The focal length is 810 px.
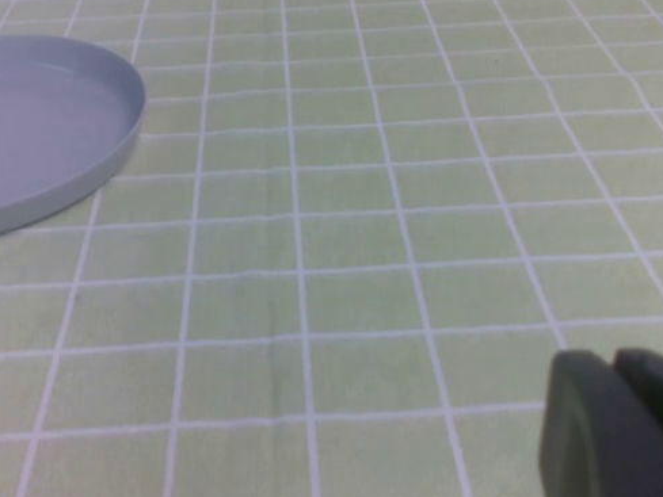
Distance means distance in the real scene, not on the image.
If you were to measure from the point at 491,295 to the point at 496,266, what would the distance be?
1.9 cm

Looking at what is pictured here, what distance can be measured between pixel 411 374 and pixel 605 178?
158 mm

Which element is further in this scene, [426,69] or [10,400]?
[426,69]

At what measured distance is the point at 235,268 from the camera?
0.332 metres

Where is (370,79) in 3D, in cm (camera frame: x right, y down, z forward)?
(2.2, -9.4, 45.6)

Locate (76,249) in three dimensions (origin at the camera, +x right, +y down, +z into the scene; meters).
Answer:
(-0.107, 0.001, 0.338)

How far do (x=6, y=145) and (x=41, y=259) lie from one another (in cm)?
9.2

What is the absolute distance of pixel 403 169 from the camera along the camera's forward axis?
1.281ft

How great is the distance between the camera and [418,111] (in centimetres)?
43.1

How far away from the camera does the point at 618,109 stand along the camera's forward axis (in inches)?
17.18

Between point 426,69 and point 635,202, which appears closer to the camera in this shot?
point 635,202

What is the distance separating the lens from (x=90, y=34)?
1.608 ft

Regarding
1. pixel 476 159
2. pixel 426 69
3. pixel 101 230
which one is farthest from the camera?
pixel 426 69

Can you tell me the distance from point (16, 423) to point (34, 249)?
9.2 centimetres

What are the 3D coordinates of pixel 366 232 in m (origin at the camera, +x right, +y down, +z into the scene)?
(0.015, -0.007, 0.353)

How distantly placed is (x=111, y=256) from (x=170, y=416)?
0.294 ft

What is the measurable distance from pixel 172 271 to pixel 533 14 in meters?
0.313

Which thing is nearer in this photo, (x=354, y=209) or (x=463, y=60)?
(x=354, y=209)

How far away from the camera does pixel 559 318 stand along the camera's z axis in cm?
31.7

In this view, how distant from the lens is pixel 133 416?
27.3cm

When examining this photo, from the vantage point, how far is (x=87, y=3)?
52.5cm

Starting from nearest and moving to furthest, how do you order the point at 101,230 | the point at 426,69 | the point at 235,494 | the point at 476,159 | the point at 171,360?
1. the point at 235,494
2. the point at 171,360
3. the point at 101,230
4. the point at 476,159
5. the point at 426,69

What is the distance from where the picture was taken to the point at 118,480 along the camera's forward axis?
0.834 feet
